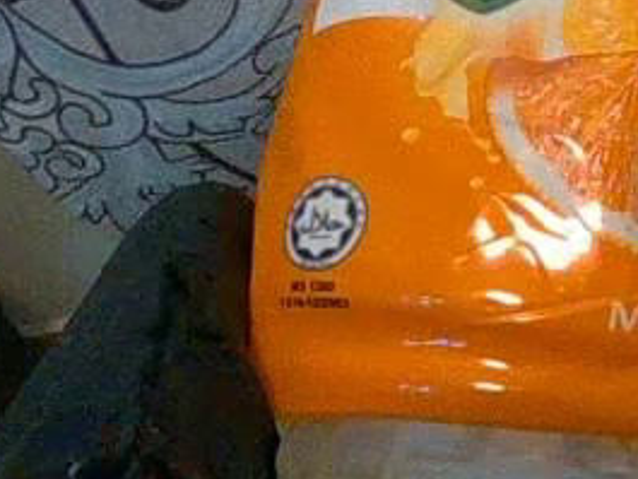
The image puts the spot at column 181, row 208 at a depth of 8.9 cm.
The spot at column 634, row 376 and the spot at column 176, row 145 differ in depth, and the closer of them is the spot at column 634, row 376.
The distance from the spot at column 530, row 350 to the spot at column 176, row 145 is 21.7 cm.
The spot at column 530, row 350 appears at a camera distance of 7.2 cm.
